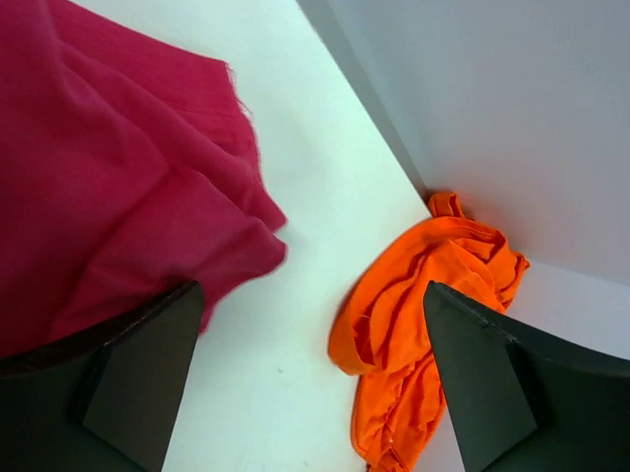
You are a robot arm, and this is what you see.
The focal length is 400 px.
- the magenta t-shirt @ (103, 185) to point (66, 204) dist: 1.2 cm
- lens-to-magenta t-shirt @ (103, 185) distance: 11.8 cm
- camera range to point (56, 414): 6.7 cm
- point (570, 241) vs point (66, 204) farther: point (570, 241)
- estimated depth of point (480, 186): 34.7 cm
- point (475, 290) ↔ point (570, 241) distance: 10.1 cm
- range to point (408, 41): 20.5 cm
